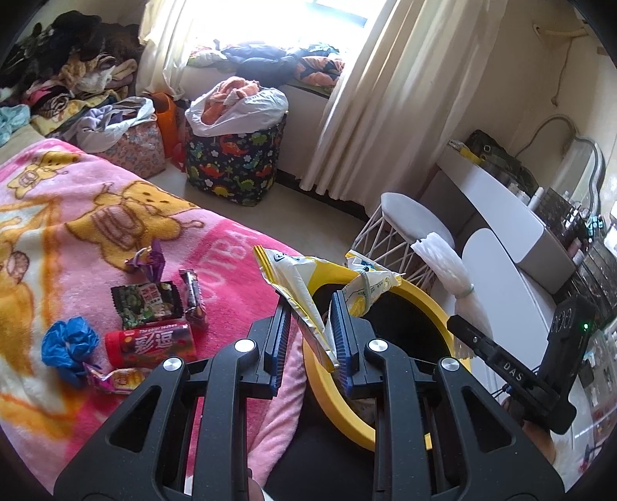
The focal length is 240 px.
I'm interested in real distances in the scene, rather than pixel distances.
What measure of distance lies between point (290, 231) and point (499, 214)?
3.160 feet

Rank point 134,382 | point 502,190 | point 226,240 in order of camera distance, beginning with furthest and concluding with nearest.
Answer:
point 502,190
point 226,240
point 134,382

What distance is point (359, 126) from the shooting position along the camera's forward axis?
1.11m

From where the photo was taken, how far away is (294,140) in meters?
1.30

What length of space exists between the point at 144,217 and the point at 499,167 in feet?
4.68

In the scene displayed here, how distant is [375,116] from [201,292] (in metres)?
1.19

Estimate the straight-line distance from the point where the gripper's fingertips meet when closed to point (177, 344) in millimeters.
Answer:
139

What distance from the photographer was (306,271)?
12.3cm

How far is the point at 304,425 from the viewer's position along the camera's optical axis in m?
0.20

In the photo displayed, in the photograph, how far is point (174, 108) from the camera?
117.0 cm

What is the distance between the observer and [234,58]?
1093 millimetres

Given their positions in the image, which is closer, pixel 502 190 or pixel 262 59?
pixel 502 190

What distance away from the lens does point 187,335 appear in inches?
7.33

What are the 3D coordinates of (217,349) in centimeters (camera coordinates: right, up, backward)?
(-9.3, -10.6, -21.2)

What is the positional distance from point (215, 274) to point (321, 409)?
20.6 cm

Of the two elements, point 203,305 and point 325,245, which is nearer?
point 203,305

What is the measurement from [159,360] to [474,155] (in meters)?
1.35

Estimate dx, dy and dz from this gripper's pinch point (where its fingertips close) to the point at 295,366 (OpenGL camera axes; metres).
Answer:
(-0.015, -0.101, -0.110)

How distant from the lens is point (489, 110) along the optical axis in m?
0.91

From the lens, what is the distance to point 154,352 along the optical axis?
0.16m

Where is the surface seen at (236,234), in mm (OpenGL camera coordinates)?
(-108, 16, -342)

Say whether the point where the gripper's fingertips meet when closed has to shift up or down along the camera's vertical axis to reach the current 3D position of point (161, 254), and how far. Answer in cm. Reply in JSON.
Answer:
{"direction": "up", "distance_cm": 2.5}

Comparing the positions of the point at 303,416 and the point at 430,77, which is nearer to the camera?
the point at 303,416

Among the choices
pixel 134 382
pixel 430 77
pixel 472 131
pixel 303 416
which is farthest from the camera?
pixel 472 131

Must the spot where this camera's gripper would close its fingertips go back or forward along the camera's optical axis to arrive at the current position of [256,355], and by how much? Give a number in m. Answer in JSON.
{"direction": "back", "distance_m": 0.055}

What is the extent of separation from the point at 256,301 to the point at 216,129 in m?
0.91

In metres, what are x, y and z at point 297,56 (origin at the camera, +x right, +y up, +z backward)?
(-0.066, 1.101, -1.068)
